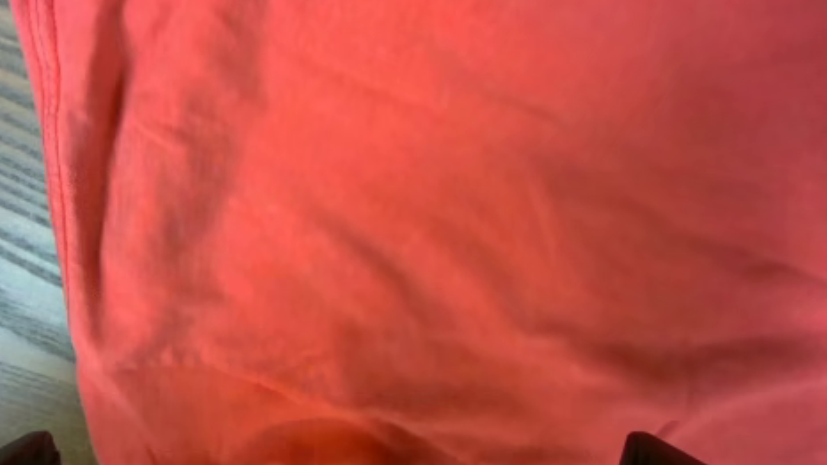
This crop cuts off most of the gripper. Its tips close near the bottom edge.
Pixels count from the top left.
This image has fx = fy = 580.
To line the hand up with the T-shirt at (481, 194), how far left or right, and how far up or down? A rough figure will do. Answer: 5 centimetres to the right; 1 centimetre up
Is the T-shirt still farther away than 20 centimetres along the line the tool tip is pointing? Yes or no? Answer: no
